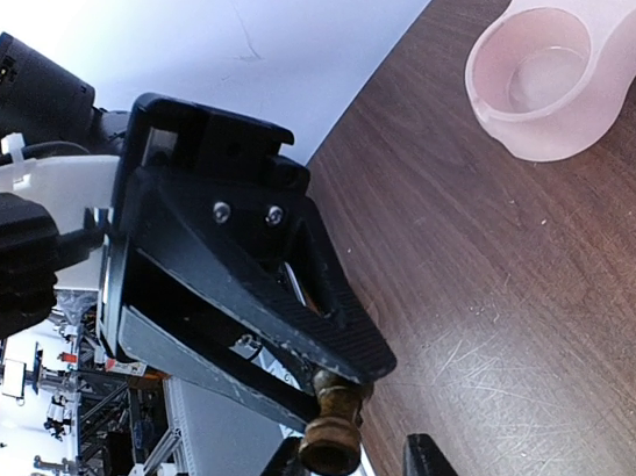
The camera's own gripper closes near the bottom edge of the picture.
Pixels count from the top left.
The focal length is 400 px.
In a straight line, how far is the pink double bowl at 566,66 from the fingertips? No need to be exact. about 38 cm
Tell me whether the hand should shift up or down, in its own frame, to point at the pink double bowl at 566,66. up
